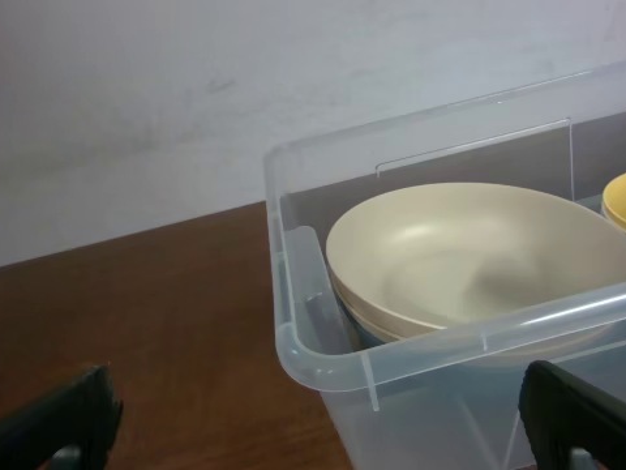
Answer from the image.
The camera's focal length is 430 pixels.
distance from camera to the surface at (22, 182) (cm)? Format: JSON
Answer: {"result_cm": 58.5}
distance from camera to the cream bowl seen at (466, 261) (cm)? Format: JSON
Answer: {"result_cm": 35.5}
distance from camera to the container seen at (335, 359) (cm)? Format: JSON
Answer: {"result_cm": 15.1}
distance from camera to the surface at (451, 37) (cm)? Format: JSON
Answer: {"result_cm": 55.5}
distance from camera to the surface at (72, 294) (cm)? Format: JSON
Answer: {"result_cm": 51.3}
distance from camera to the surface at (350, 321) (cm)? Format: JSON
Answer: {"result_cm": 27.7}
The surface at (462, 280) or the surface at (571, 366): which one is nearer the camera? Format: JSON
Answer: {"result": "surface at (571, 366)"}
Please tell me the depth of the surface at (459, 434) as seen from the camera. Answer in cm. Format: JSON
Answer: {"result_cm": 19.5}
